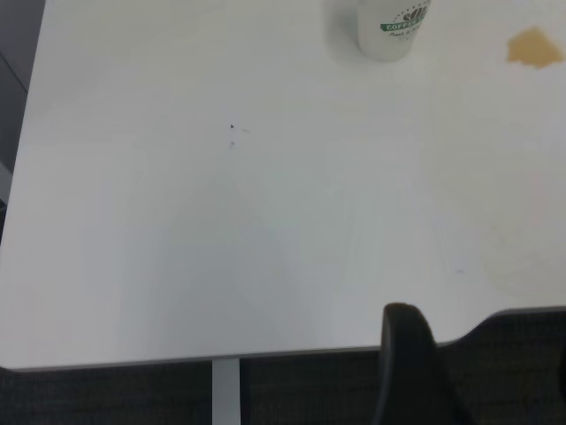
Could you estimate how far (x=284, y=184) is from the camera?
0.54 meters

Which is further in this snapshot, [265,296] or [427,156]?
[427,156]

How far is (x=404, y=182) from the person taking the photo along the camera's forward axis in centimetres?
53.3

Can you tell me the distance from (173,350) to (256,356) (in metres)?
0.07

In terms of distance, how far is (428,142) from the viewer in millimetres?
551

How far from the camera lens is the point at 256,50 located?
2.001 feet

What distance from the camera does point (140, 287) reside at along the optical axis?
19.48 inches

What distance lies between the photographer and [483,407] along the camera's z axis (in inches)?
50.26

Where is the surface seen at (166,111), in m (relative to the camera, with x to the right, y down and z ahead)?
(-0.130, -0.115, 0.577)

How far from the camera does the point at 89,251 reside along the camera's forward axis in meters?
0.51

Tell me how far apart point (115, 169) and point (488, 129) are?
0.38 meters

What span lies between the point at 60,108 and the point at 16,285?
0.647 feet

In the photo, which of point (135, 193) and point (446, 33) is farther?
point (446, 33)

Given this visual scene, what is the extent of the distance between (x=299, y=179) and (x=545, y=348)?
3.487ft

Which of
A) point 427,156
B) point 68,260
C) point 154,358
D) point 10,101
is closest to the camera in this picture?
point 154,358

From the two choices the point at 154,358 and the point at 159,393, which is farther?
the point at 159,393

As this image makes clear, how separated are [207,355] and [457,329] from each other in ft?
0.71

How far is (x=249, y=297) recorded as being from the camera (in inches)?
19.20

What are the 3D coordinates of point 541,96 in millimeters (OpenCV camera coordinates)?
(264, -129, 572)

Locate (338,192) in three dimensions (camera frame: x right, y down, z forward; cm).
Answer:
(4.8, -2.6, 53.0)

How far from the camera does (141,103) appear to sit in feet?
1.91

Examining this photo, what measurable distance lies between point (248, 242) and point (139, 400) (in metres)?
0.96

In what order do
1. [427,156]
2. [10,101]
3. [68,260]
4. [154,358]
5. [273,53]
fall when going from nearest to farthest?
[154,358] < [68,260] < [427,156] < [273,53] < [10,101]
